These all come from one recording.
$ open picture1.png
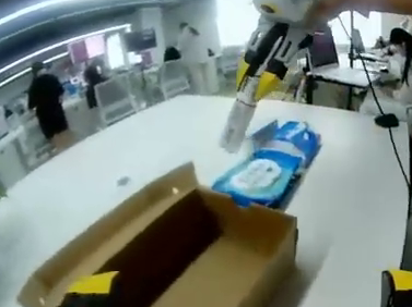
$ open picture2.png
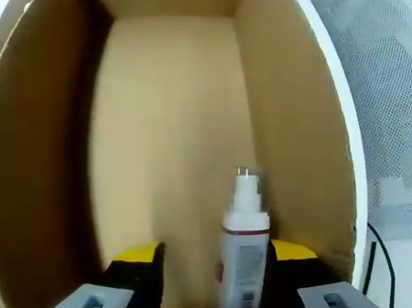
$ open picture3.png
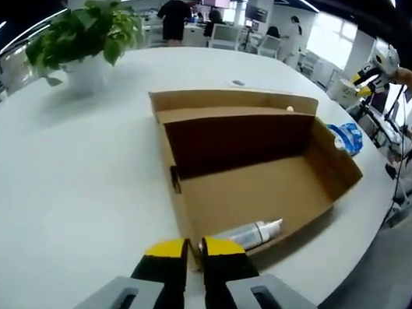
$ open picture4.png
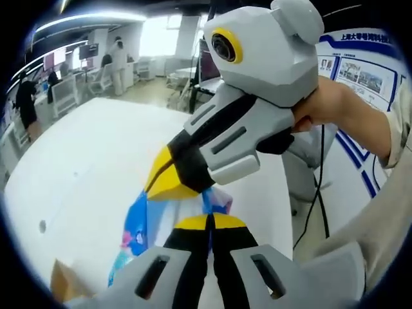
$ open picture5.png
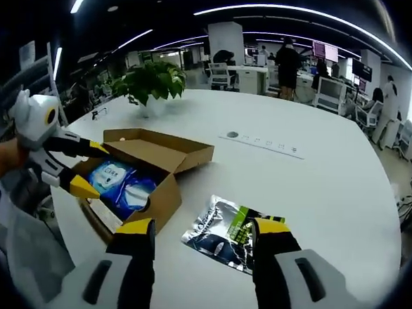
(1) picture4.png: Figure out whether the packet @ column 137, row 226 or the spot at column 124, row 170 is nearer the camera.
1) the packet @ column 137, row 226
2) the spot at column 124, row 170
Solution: 1
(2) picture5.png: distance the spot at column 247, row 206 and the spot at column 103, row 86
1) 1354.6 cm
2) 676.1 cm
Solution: 2
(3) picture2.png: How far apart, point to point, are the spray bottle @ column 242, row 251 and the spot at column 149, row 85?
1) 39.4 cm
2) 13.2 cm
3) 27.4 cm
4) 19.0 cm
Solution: 2
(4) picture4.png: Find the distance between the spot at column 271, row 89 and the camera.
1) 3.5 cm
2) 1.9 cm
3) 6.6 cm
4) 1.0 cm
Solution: 3
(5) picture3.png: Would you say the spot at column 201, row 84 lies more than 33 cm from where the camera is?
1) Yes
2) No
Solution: 1
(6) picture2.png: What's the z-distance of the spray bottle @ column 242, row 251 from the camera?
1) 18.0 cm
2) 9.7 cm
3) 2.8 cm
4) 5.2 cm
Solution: 2
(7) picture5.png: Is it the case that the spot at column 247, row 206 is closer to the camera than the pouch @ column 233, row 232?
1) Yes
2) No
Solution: 2
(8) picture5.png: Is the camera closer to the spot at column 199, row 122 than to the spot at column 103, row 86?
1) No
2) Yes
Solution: 2
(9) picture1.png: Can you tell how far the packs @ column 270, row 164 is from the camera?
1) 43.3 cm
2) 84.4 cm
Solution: 1
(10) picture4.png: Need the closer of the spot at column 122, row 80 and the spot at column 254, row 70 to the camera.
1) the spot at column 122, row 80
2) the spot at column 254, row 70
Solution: 2
